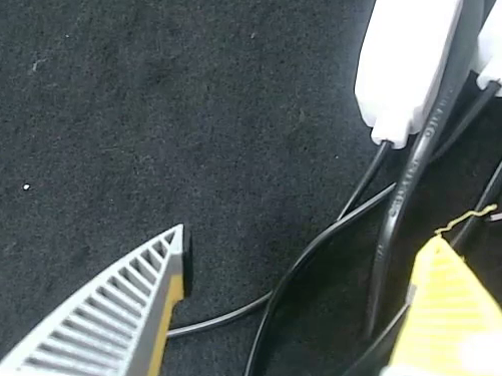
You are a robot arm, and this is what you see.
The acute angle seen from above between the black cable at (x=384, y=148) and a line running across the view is 57°.
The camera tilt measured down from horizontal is 76°.
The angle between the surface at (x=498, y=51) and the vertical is 38°.
